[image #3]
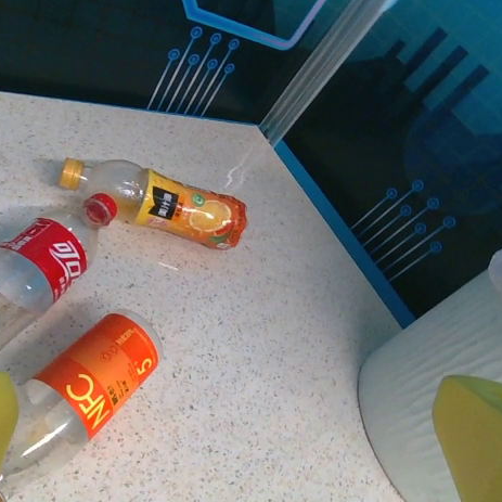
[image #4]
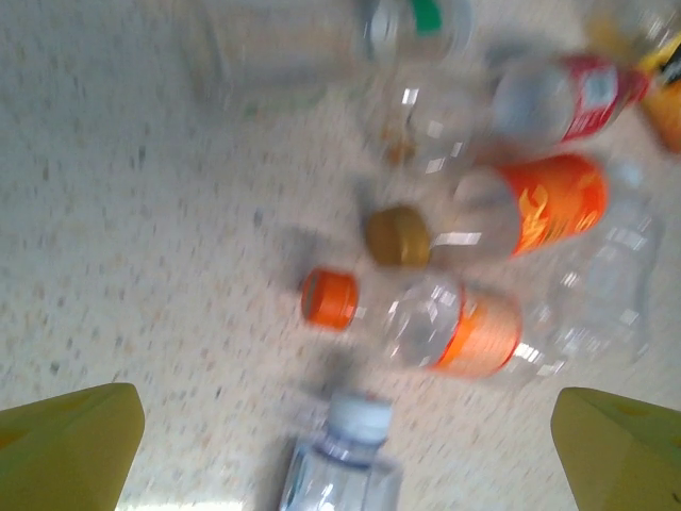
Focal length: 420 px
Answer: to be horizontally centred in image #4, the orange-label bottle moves left.
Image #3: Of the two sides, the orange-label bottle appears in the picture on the left.
